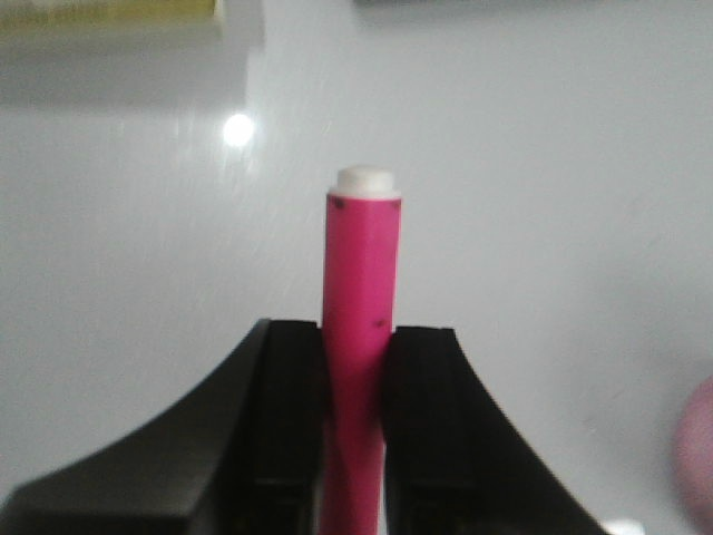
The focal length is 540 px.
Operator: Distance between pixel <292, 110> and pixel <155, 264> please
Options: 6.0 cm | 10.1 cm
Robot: 10.1 cm
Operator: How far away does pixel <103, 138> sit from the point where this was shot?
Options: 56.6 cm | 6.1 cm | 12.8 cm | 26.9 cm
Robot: 26.9 cm
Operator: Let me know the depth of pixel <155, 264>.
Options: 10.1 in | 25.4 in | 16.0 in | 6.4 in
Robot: 10.1 in
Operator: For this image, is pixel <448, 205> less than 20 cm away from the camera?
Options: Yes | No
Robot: No
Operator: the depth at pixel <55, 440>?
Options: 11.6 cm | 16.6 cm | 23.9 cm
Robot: 23.9 cm
